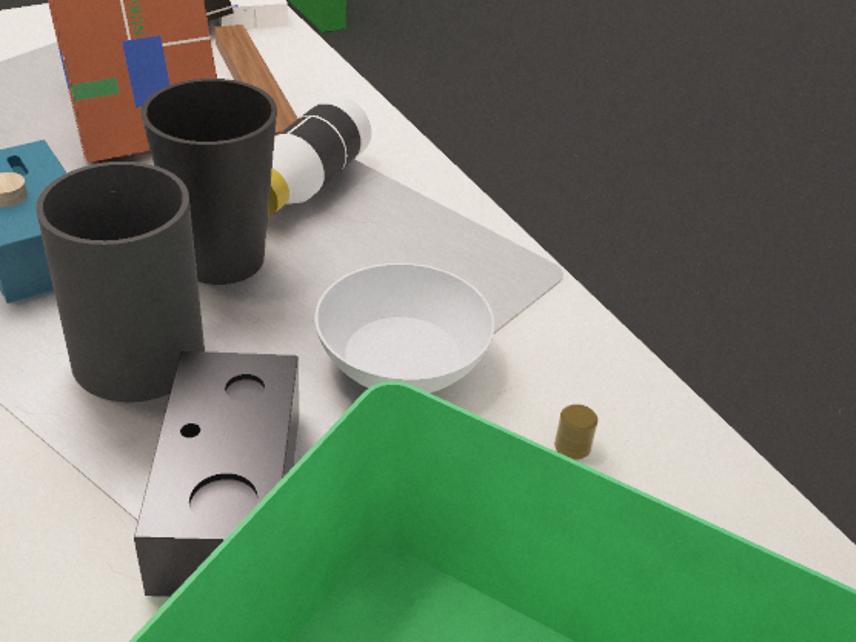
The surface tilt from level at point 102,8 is 69 deg.
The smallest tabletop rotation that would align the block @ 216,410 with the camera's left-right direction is 89 deg.
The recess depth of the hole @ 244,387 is 4 millimeters.
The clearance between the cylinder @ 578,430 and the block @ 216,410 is 133 millimeters.
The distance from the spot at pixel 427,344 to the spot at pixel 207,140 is 180 millimeters.
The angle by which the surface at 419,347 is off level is 0 deg.
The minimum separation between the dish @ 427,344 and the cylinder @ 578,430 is 51 millimeters.
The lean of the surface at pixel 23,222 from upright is 90 deg.
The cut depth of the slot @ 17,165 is 8 millimeters.
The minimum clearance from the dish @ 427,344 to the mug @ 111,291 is 61 millimeters.
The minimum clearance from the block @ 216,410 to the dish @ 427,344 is 22 millimeters.
